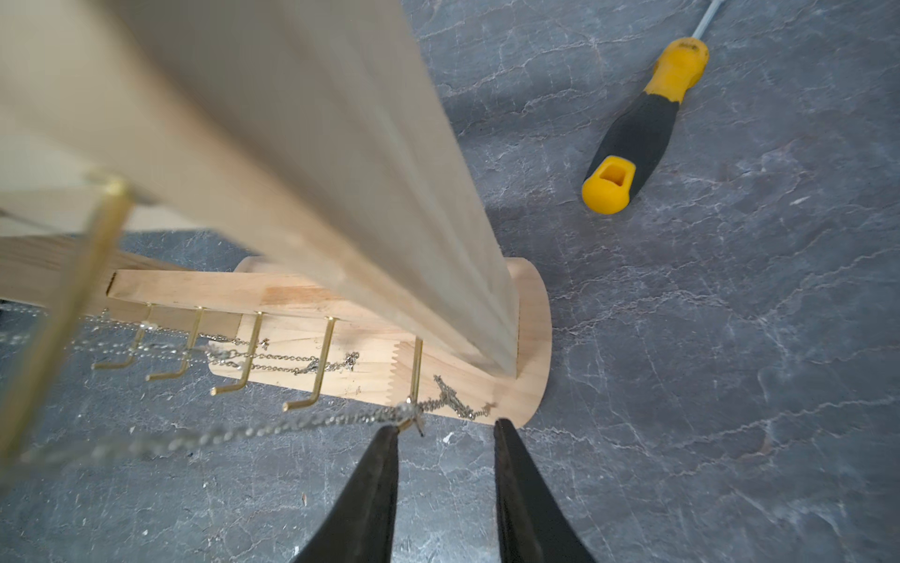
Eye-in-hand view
Give the distance from the end effector fingertips to the yellow-and-black screwdriver located at (638,132).
Options: 64.4 inches | 7.2 inches | 14.9 inches | 31.0 inches
Answer: 7.2 inches
